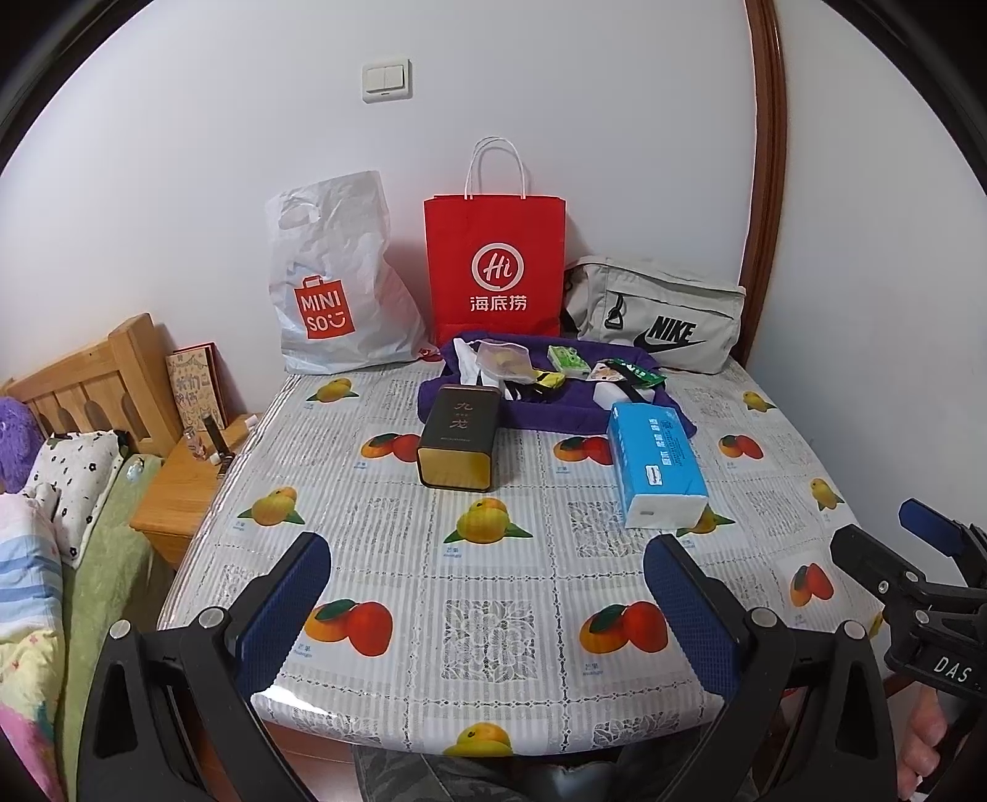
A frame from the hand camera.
- Could the gripper sweep through the whole right half of the photo and hit the white plastic bag near [332, 278]?
Options: no | yes
- no
- In a left-to-right mirrored copy of this picture, which half holds the blue tissue pack near [657, 463]: right or left?
Options: left | right
- left
- If I push the blue tissue pack near [657, 463] from its left side, will it move away from the centre or toward the centre of the photo?
Options: toward the centre | away from the centre
- away from the centre
